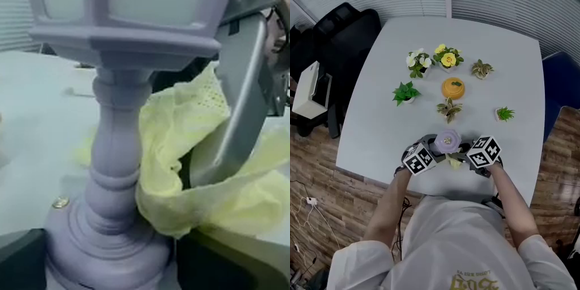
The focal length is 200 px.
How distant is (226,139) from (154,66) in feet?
0.136

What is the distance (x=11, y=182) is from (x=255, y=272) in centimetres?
16.1

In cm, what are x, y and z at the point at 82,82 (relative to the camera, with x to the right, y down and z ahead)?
(-12.6, -12.8, 38.0)

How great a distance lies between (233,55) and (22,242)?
0.399 feet

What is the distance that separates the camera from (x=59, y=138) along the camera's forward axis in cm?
19.9

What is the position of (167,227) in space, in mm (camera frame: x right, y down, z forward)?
(11, 39, 94)

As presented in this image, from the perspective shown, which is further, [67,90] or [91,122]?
[67,90]

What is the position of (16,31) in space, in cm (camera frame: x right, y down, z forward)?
(-56.4, -51.1, 70.2)

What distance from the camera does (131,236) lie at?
8.3cm

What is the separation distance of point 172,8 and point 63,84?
1.196 feet

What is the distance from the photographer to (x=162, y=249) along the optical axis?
0.093m

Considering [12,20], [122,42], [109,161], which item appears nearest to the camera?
[122,42]

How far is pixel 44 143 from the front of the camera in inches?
7.37

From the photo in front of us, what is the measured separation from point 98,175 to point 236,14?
0.111m

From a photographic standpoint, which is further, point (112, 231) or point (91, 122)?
point (91, 122)

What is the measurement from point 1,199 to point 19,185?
0.061 ft

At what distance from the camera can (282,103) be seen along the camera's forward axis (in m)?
0.158

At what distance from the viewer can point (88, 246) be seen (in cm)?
8.0

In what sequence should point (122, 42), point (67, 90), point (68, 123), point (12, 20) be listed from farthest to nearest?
point (12, 20)
point (67, 90)
point (68, 123)
point (122, 42)

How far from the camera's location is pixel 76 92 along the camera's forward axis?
0.318 m

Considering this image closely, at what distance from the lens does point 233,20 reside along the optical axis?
0.100 meters

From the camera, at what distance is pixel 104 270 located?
77 millimetres

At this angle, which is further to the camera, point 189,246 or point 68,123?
point 68,123
